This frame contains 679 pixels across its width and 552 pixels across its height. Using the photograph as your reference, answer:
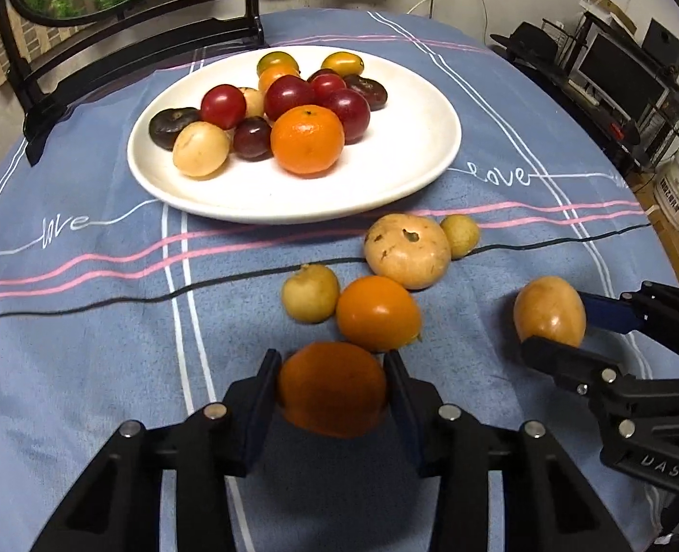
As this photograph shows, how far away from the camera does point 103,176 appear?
0.181 meters

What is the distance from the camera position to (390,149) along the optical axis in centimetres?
20.3

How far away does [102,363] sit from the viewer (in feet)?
0.397

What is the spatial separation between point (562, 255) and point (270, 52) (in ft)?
1.105

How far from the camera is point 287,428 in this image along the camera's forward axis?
0.404 feet

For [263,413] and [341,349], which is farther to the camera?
[341,349]

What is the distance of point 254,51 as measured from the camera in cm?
23.8

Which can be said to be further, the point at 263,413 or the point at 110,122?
the point at 110,122

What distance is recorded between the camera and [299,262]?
0.160 meters

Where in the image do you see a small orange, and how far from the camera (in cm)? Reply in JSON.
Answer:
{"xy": [332, 394], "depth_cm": 9.4}

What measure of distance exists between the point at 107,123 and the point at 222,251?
250 millimetres

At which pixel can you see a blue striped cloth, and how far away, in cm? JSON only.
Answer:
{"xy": [91, 317], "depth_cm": 13.1}

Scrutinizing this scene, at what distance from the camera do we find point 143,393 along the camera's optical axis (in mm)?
120

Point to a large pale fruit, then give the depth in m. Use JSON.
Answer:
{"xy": [407, 252], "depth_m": 0.141}

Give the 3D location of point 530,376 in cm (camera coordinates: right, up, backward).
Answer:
(11.3, -5.8, -13.9)

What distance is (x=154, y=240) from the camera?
15.6 centimetres

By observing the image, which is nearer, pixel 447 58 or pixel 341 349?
pixel 341 349

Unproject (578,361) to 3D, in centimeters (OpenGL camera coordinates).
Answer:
(10.2, -3.6, -9.1)

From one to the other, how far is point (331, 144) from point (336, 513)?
0.197 m

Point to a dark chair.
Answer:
[43, 96]

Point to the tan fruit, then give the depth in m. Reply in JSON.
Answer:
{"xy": [550, 312], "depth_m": 0.111}

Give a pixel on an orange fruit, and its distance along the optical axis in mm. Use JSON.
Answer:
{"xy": [378, 312], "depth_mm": 122}

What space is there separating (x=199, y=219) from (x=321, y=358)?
4.69 inches
